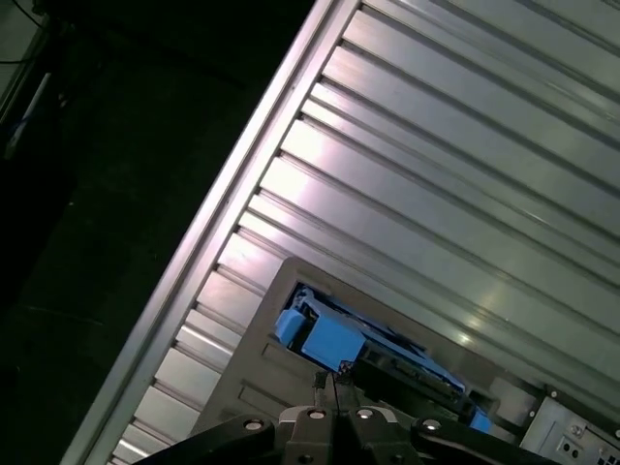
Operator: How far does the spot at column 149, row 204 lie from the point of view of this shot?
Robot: approx. 114 centimeters
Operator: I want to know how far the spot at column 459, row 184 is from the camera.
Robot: approx. 35 centimeters
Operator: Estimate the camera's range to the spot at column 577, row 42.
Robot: approx. 35 centimeters
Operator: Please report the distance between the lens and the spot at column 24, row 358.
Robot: approx. 114 centimeters
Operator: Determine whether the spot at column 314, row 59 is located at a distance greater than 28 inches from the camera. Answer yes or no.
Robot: no
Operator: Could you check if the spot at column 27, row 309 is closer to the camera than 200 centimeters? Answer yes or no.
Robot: yes
